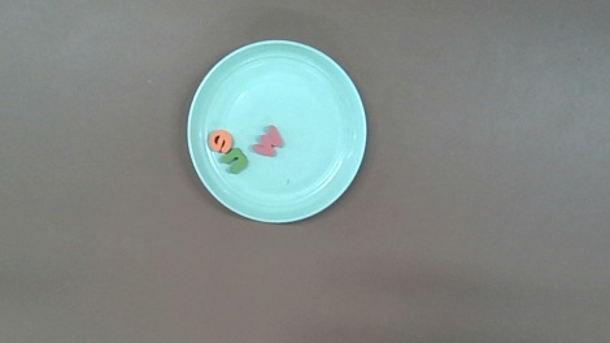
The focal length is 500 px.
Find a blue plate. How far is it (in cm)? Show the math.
Position in the image: (284, 86)
Opposite edges: (277, 40), (277, 222)
Size in pixels = 222 - 40 = 182 px
Physical size ≈ 20.0 cm
Distance from the camera = focal length · physical size / size in pixels = 500 · 20.0 / 182 = 54.9 cm
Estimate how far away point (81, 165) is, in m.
0.59
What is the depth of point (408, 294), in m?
0.63
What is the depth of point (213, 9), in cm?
55.1
